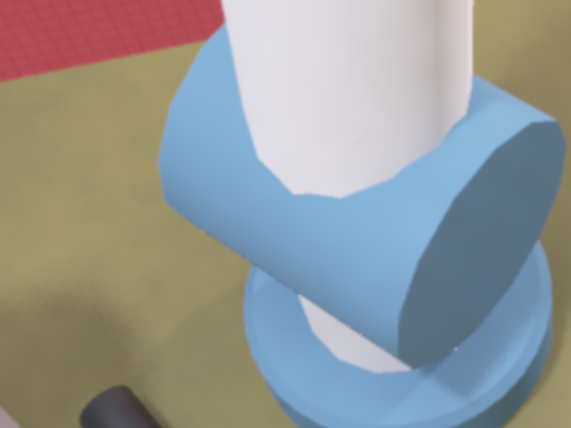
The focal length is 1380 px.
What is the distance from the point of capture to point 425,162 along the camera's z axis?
16.12 inches

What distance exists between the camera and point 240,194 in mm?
441

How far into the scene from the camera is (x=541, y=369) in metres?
0.539

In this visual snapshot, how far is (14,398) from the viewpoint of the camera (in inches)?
23.06

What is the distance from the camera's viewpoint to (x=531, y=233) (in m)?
0.473
